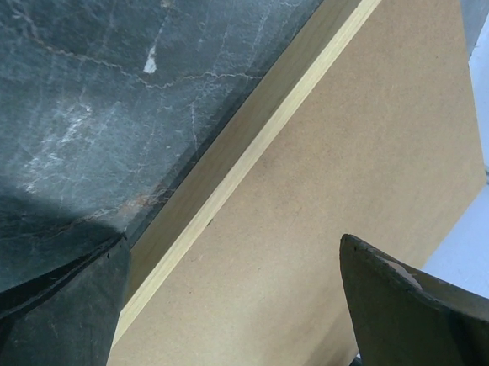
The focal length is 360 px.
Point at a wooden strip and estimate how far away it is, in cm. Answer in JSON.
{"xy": [301, 65], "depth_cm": 15.2}
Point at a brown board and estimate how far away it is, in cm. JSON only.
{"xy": [272, 287], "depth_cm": 23.7}
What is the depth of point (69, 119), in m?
0.099
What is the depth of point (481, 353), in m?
0.062
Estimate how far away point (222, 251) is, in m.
0.191
